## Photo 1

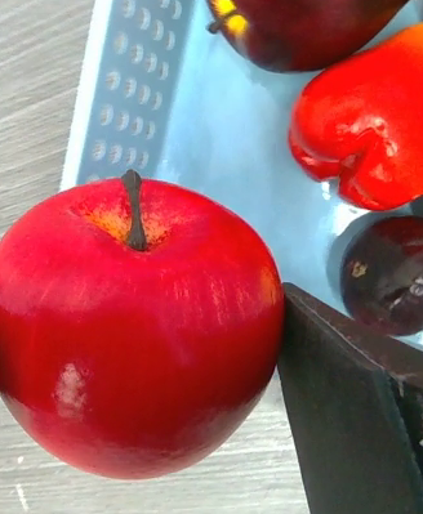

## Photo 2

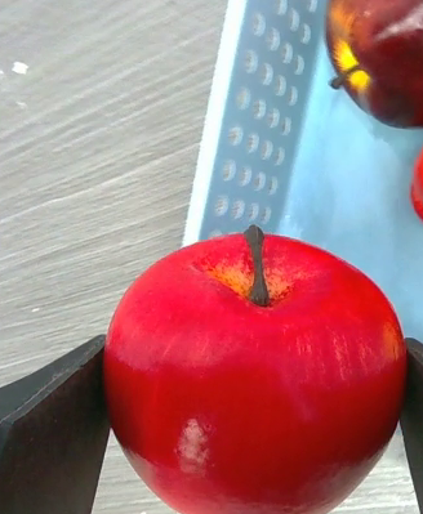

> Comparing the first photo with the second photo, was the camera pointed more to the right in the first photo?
yes
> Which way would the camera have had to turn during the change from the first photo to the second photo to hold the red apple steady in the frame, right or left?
right
